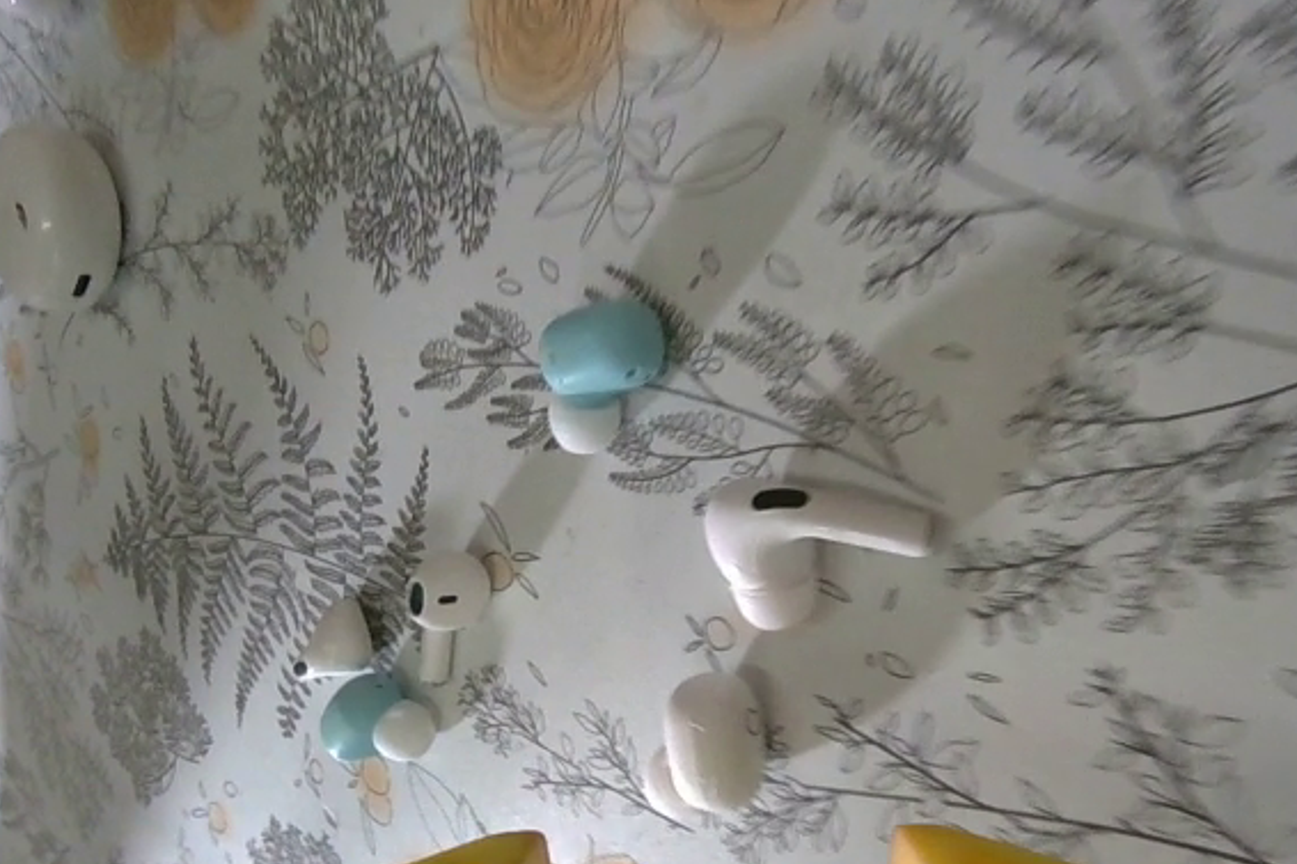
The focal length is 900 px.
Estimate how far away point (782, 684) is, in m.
0.141
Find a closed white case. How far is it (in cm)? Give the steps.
Location: (51, 211)
Edges: (40, 124), (66, 315)
Size in pixels = √((66 - 40)² + (315 - 124)²) = 193 px
Real size ≈ 4.9 cm
Distance from the camera = focal length · real size / size in pixels = 900 · 4.9 / 193 = 22.8 cm
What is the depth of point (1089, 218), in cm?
10.9
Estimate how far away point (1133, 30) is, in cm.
10.4
